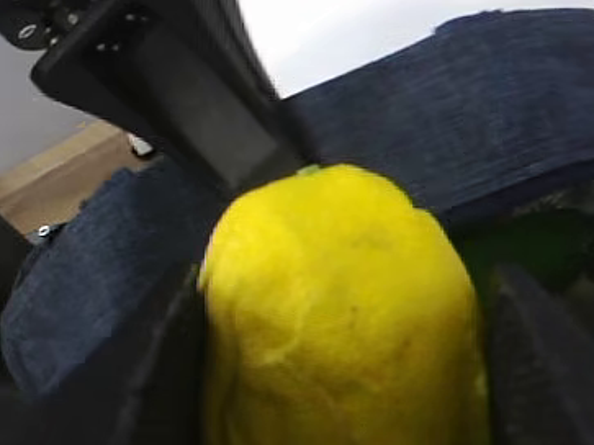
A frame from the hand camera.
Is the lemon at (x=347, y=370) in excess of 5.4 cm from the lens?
yes
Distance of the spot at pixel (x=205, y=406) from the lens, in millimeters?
110 mm
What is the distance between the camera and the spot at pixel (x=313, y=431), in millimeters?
104 mm
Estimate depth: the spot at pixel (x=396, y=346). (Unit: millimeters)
105 mm
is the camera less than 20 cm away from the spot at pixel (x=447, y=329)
yes
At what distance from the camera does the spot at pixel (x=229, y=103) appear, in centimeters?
20.5 cm
